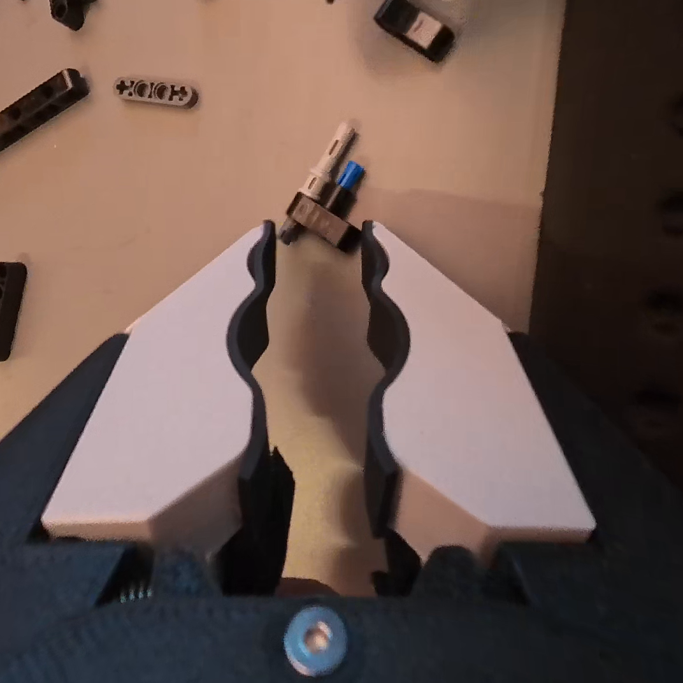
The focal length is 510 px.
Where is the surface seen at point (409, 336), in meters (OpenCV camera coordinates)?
(0.012, -0.002, 0.094)

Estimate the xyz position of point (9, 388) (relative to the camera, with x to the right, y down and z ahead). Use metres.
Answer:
(-0.129, 0.017, 0.196)

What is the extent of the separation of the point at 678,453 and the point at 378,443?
8.3cm

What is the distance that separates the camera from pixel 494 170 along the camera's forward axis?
14.1 centimetres

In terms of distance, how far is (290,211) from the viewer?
0.15 metres

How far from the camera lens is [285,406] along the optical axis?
0.17 m

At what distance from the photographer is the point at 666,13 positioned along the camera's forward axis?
0.11 m

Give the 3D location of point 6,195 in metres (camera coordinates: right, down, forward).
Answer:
(-0.130, -0.057, 0.187)

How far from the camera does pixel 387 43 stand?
144mm

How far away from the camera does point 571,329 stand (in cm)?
12.7

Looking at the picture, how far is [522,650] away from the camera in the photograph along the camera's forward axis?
0.05m

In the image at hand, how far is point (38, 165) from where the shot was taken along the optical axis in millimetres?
182

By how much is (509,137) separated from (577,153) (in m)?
0.02

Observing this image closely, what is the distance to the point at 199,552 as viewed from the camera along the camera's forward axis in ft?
0.24
